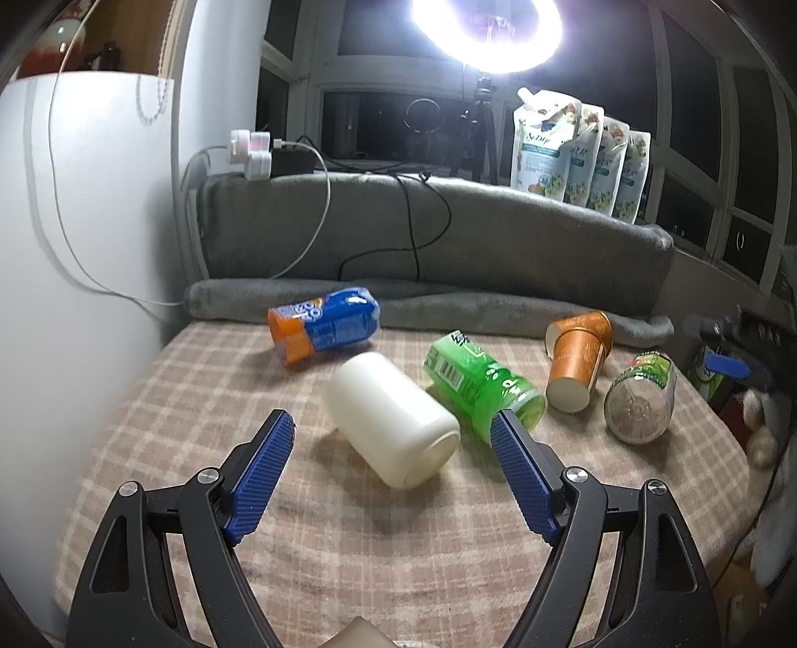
[request] How long is the white jar located at (x=405, y=435) please?
[reply] 112 mm.
[request] Looking at this photo, is the white jar located at (x=405, y=435) or the green bottle farther from where the picture was taken?
[reply] The more distant is the green bottle.
[request] In the real world, how wide is the white jar located at (x=405, y=435)?
[reply] Something like 68 mm.
